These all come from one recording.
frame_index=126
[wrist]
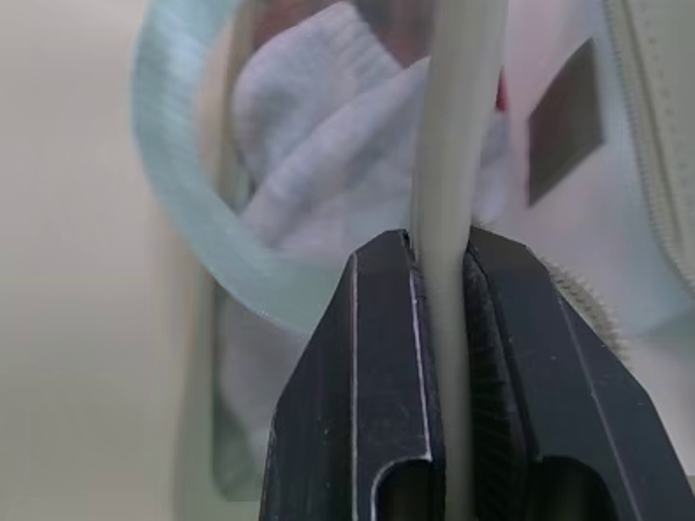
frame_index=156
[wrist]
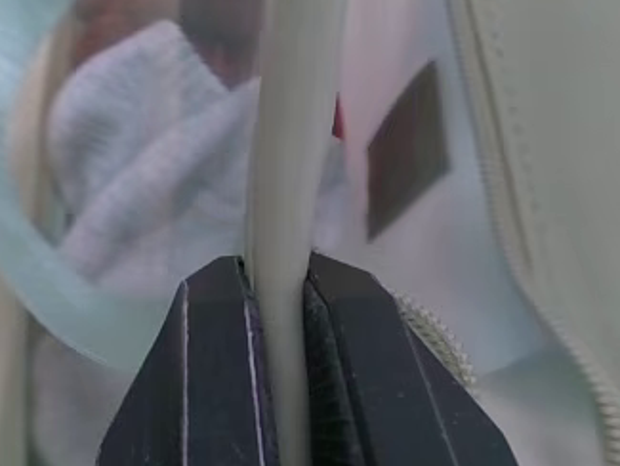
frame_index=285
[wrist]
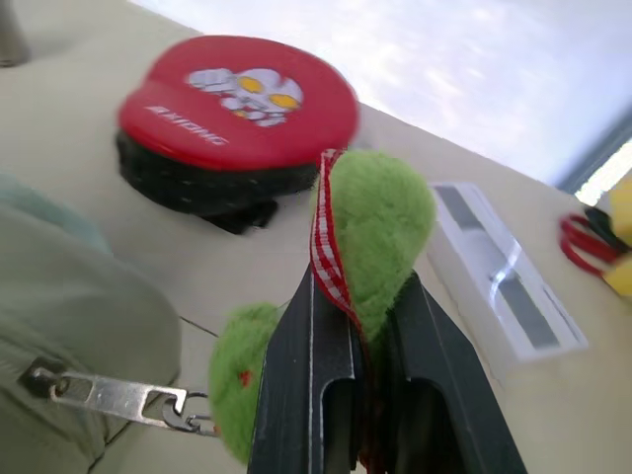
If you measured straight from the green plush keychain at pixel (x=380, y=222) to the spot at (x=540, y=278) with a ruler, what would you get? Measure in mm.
About 331 millimetres apart.
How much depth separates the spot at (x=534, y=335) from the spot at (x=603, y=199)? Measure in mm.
Around 153 millimetres, I think.
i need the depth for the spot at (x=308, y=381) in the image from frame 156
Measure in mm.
The camera is 74 millimetres from the spot at (x=308, y=381) in the image from frame 156.
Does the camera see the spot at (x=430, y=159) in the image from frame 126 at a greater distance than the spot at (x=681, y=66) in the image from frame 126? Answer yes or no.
No
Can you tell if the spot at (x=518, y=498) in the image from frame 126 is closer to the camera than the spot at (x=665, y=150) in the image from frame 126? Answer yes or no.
Yes
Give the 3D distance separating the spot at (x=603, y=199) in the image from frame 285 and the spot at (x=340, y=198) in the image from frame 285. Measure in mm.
About 520 millimetres.
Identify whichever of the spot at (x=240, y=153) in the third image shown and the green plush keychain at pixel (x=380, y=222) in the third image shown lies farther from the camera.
The spot at (x=240, y=153) in the third image shown, it's more distant.
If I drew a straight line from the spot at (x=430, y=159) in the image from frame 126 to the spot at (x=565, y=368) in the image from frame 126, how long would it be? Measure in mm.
Best guess: 29 millimetres.
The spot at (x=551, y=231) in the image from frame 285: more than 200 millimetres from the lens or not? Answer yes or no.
Yes
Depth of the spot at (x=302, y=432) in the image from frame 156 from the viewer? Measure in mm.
72 millimetres from the camera.
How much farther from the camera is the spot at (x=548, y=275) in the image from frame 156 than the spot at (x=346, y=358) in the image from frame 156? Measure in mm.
It's 37 millimetres farther away.
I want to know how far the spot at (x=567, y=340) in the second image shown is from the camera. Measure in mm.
Close to 101 millimetres.
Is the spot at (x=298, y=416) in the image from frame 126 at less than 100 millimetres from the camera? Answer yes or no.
Yes
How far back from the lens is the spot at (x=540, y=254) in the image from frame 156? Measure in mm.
Looks like 107 millimetres.
